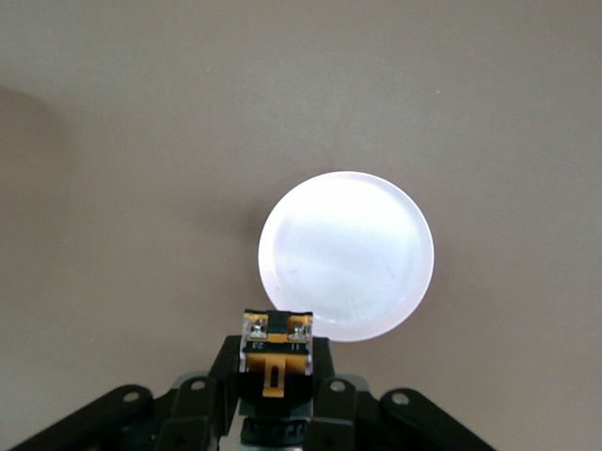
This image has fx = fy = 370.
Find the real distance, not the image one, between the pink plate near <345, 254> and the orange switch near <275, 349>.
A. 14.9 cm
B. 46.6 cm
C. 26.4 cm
C.
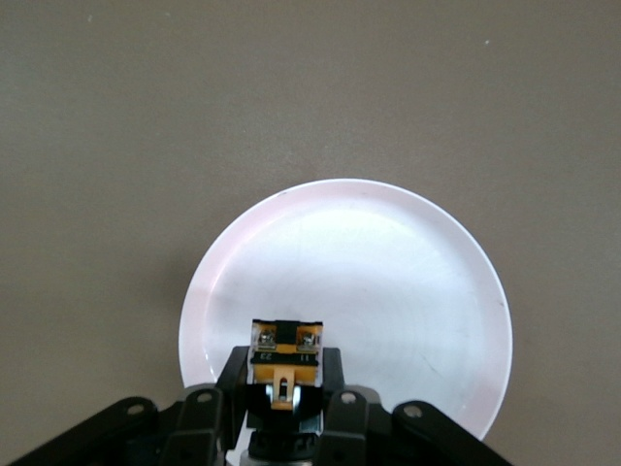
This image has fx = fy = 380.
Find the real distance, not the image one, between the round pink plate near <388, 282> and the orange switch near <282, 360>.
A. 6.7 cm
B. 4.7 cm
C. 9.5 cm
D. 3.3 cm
C.
